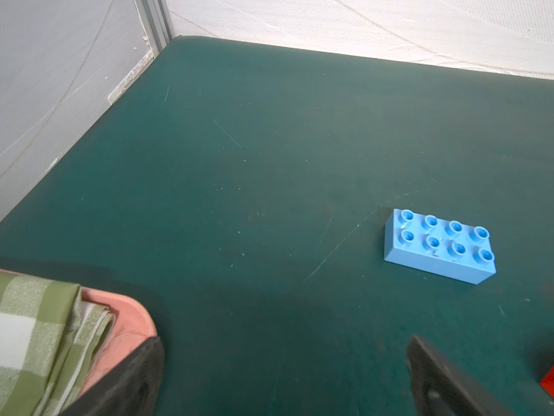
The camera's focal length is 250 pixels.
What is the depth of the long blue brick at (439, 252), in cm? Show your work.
Physical size ≈ 3.6 cm
Edge pixels: (434, 273), (447, 221)
Size in the image = √((447 − 434)² + (273 − 221)²) = 54 px
Depth = focal length × physical size / size in the image = 250 × 3.6 / 54 = 16.7 cm
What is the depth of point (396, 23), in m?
0.331
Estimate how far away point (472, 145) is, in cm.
24.9
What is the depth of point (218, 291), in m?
0.164
